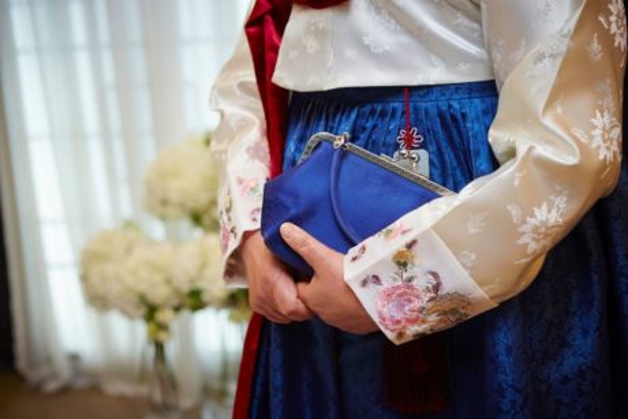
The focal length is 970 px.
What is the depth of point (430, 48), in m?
1.174
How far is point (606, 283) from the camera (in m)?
1.222
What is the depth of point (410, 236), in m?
1.102
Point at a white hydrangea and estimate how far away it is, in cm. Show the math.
Position in the image: (183, 183)
Edges: (183, 217), (186, 139)
Size in pixels = √((186 - 183)² + (217 - 139)²) = 78 px
True size ≈ 16.1 cm
Distance = focal length · true size / size in pixels = 970 · 16.1 / 78 = 200.2 cm
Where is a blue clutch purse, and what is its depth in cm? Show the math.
Position in the image: (340, 195)
Edges: (261, 220), (447, 189)
Size in pixels = √((447 - 261)² + (220 - 189)²) = 189 px
True size ≈ 22.9 cm
Distance = focal length · true size / size in pixels = 970 · 22.9 / 189 = 117.5 cm
